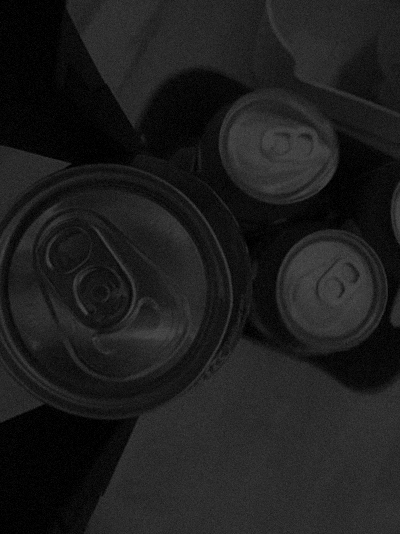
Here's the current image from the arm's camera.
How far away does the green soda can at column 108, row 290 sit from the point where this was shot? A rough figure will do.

0.08 m

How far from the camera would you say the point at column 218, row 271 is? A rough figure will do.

0.08 m

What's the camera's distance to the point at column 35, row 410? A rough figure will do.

0.09 m

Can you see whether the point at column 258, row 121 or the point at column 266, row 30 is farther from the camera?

the point at column 266, row 30

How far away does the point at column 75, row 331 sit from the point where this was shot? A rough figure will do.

0.08 m

